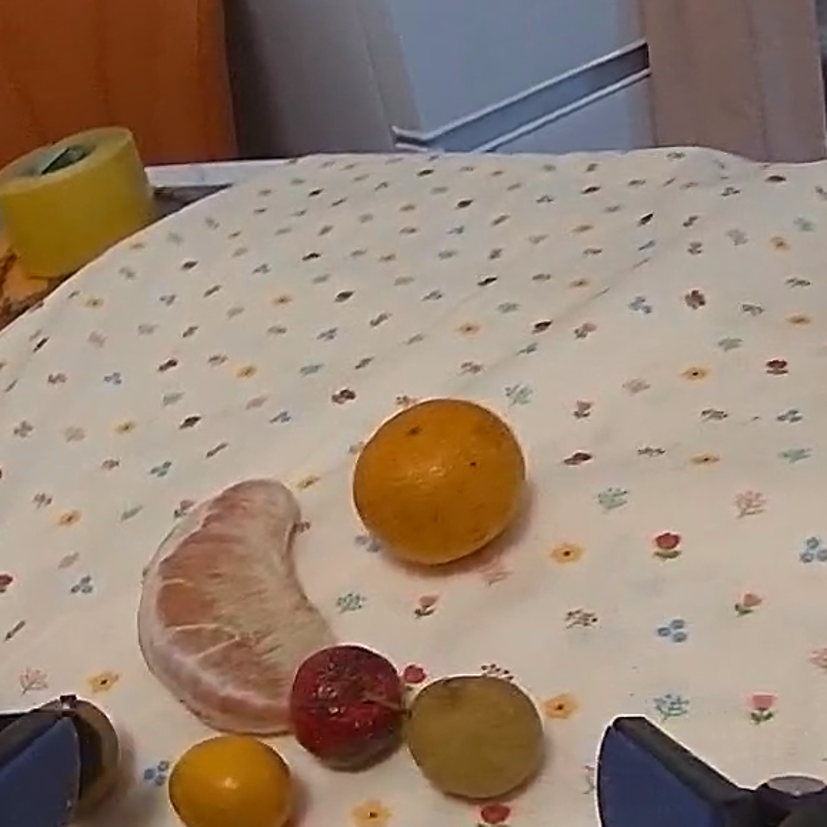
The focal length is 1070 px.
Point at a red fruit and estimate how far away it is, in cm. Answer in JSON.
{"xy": [347, 702], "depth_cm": 22.4}
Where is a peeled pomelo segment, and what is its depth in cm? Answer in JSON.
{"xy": [229, 624], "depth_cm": 25.5}
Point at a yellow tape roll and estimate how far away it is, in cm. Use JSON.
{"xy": [70, 199], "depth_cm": 49.9}
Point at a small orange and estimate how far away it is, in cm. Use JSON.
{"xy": [443, 469], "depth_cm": 26.0}
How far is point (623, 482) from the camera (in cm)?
28.0
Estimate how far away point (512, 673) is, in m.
0.243
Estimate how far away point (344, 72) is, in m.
1.007
